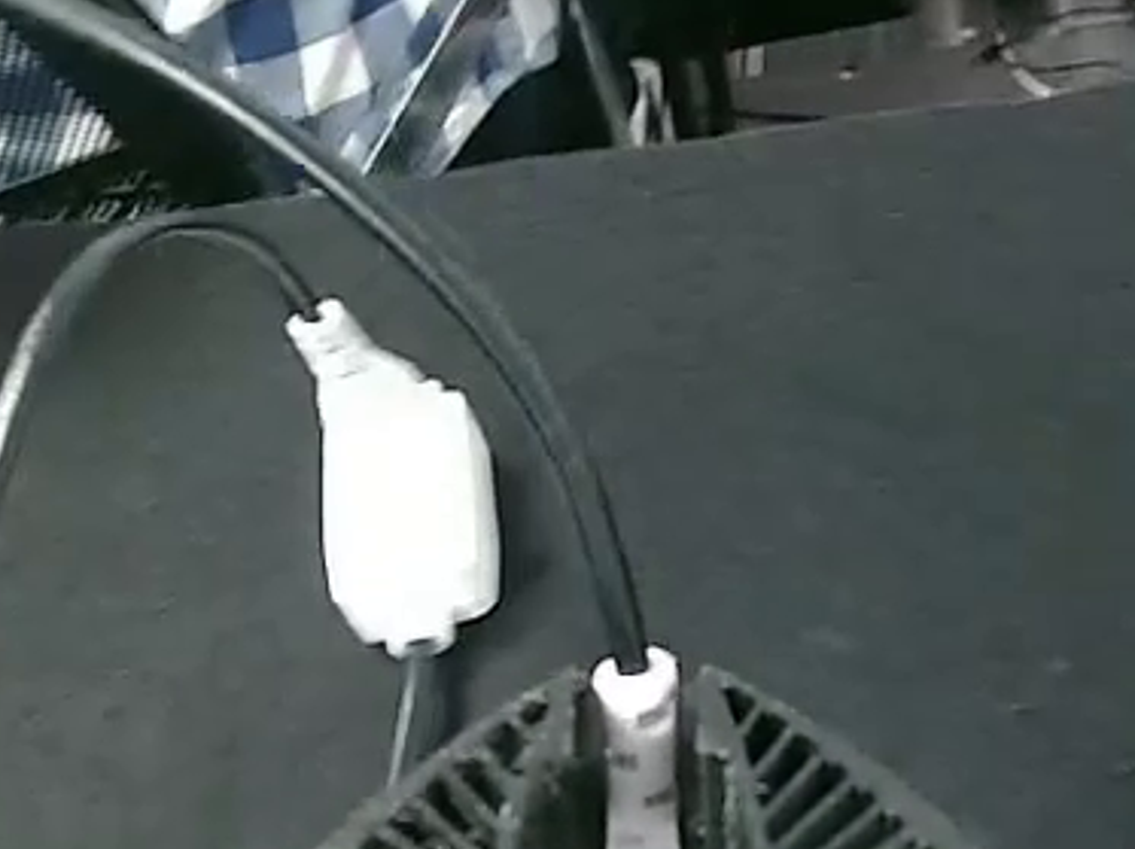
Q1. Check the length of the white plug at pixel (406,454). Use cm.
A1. Approximately 5.9 centimeters.

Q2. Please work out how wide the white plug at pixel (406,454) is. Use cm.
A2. 3.2 centimeters, roughly.

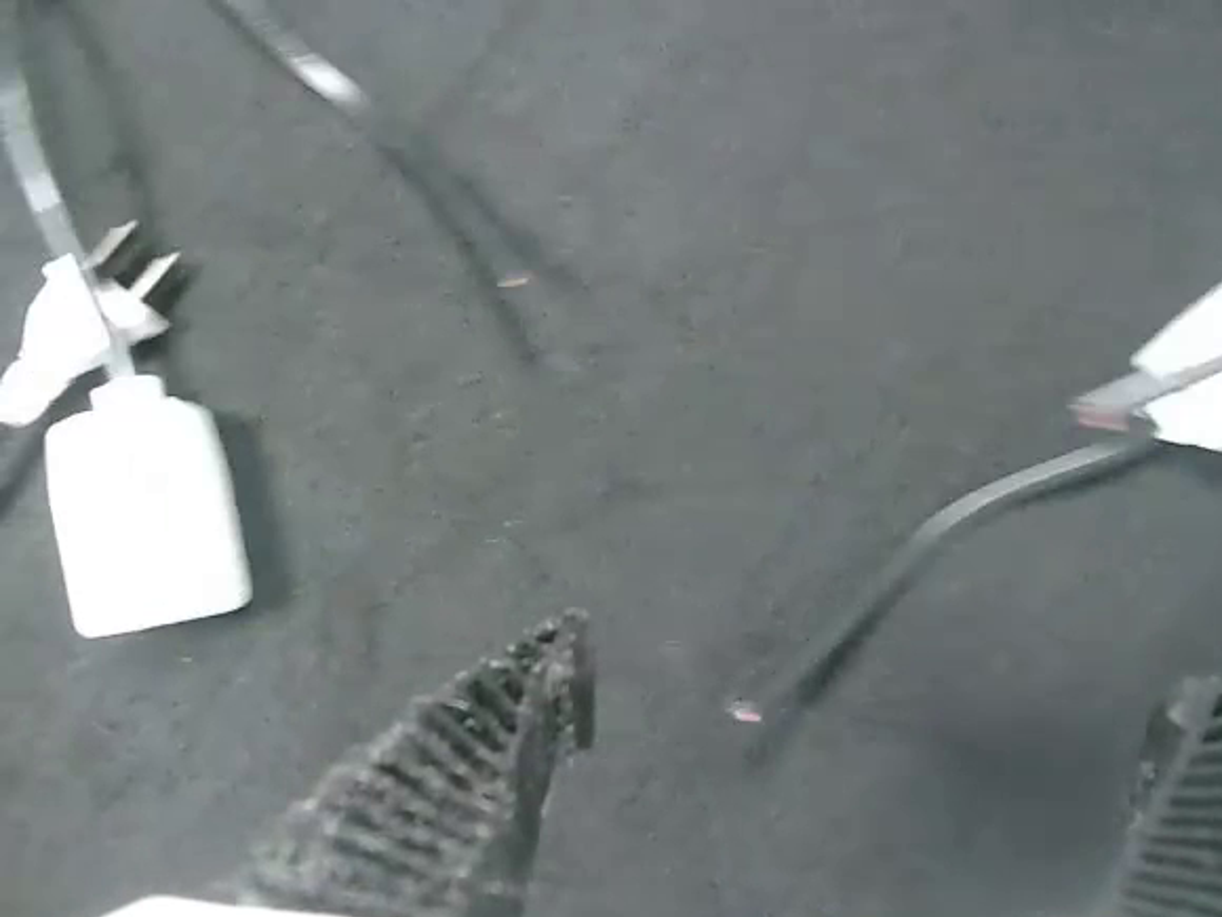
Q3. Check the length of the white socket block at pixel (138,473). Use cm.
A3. Approximately 5.7 centimeters.

